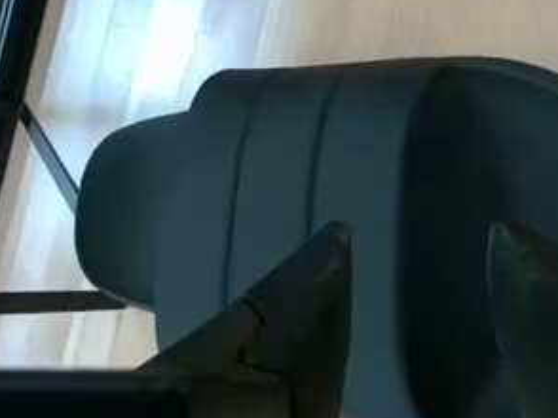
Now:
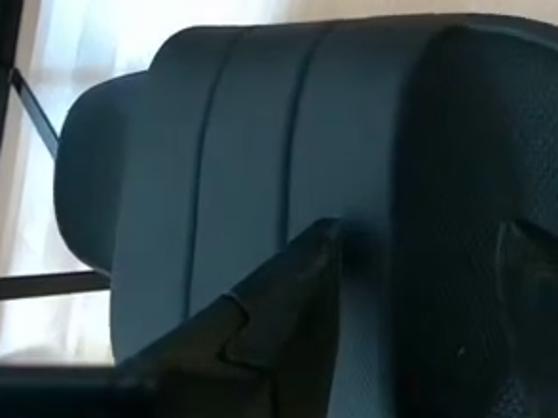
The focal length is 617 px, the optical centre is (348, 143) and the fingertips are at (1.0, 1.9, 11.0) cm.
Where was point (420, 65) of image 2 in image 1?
[424, 97]
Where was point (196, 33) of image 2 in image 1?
[231, 74]
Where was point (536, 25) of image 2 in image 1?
[518, 65]
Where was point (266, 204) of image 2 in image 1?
[293, 221]
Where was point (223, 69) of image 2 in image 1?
[256, 103]
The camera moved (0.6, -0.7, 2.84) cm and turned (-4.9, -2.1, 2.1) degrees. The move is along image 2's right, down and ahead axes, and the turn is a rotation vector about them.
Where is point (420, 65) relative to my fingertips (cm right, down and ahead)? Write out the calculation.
Same point in image 1: (424, 97)
Lens distortion: too large to triangulate
Estimated depth ~ 10.9 cm
Right of the camera = (x - centre x) * depth / focal length = (420 - 348) * 10.9 / 617 = 1.3 cm
Down from the camera = (y - centre y) * depth / focal length = (65 - 143) * 10.9 / 617 = -1.4 cm
Offset = (right, down, depth) - fingertips = (1.3, -1.4, 10.9) - (1.0, 1.9, 11.0) = (0.3, -3.3, -0.1) cm
Would closing now pinch that exact spot? no
